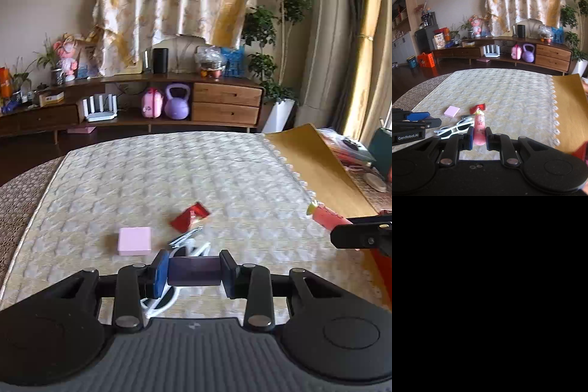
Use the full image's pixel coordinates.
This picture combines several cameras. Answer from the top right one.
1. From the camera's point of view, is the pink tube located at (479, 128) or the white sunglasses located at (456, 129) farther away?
the white sunglasses
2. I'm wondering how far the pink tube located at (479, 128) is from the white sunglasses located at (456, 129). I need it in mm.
roughly 205 mm
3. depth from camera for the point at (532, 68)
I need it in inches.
roughly 61.5 in
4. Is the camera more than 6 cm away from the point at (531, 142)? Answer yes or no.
yes
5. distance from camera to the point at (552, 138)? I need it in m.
roughly 0.269 m
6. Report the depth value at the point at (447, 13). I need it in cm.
roughly 170.2 cm
